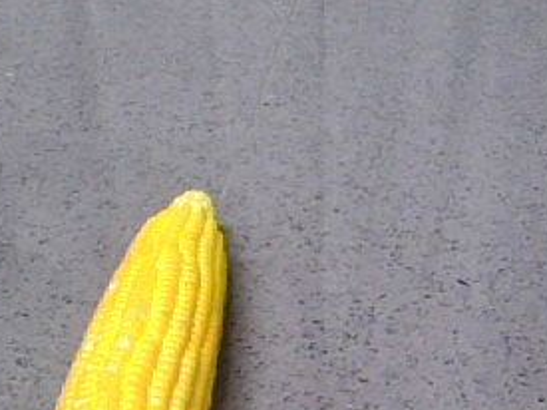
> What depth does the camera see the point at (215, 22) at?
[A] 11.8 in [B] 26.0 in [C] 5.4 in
B
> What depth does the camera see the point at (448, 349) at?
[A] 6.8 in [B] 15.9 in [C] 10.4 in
B
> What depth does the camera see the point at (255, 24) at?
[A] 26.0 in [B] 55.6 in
A
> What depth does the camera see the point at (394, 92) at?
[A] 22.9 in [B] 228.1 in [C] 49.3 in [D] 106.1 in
A
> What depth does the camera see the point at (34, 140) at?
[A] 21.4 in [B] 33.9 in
A
